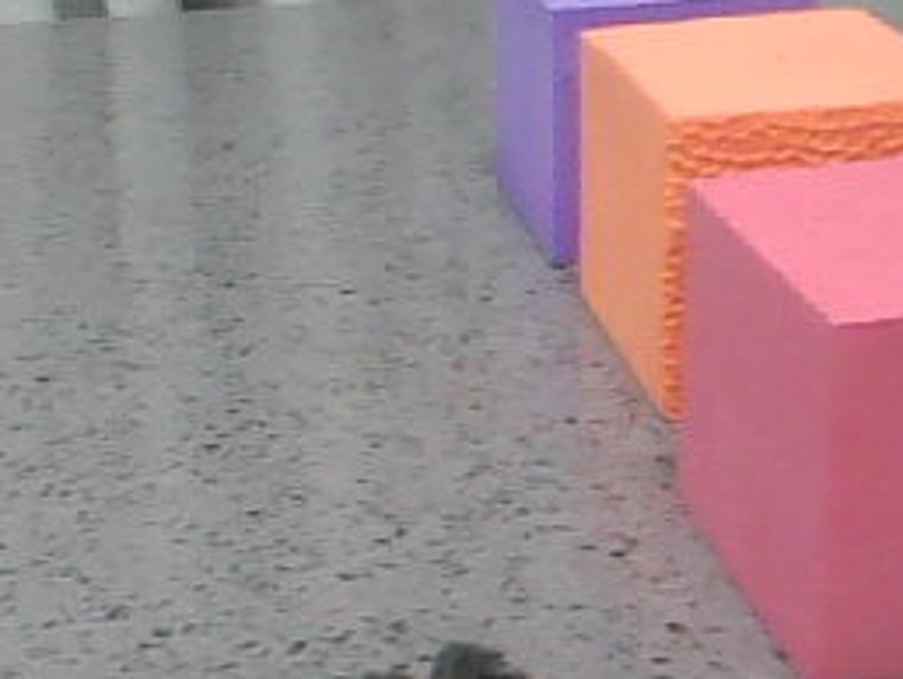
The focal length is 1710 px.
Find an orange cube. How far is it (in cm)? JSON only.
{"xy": [813, 85], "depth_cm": 31.1}
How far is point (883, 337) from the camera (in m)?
0.223
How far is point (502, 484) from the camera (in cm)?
30.6
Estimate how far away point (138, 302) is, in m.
0.387
